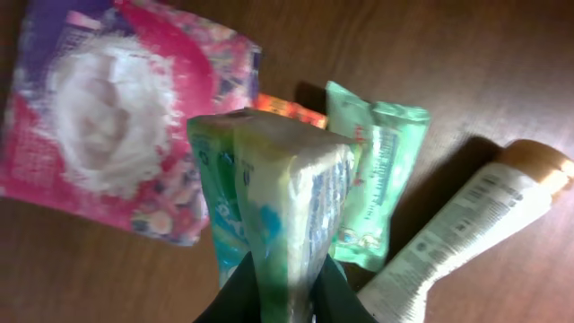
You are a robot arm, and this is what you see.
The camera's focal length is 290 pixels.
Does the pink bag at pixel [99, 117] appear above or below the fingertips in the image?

above

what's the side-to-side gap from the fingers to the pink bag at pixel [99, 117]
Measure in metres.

left: 0.099 m

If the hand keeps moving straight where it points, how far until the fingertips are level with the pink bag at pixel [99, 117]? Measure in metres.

about 0.078 m

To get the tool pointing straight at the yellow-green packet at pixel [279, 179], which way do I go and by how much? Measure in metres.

left: 0.001 m; up: 0.042 m

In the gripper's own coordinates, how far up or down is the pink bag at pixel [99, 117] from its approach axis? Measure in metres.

up: 0.028 m

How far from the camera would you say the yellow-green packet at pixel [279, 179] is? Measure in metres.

about 0.061 m

